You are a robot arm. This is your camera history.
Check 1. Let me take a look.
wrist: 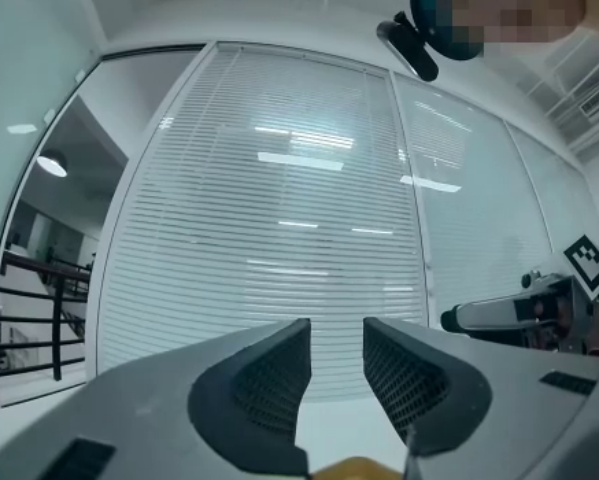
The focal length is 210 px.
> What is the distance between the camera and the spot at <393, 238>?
I'd say 69.0 centimeters.
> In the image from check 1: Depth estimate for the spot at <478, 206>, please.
It's roughly 74.7 centimeters from the lens.
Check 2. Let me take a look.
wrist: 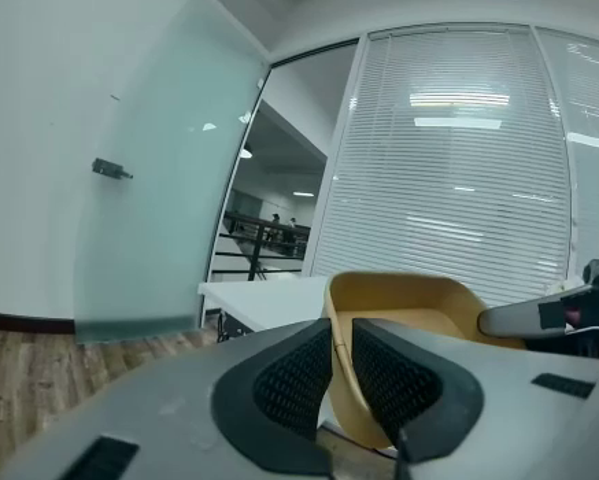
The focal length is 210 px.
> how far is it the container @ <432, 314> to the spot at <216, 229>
Best guess: 158.9 centimeters.
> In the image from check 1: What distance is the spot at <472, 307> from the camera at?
Around 14.7 centimeters.
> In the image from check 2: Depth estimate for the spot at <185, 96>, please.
I'd say 111.4 centimeters.
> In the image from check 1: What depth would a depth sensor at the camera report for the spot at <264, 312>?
I'd say 60.0 centimeters.
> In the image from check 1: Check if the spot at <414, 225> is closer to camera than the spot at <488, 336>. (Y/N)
N
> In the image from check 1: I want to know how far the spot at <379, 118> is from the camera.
I'd estimate 84.2 centimeters.
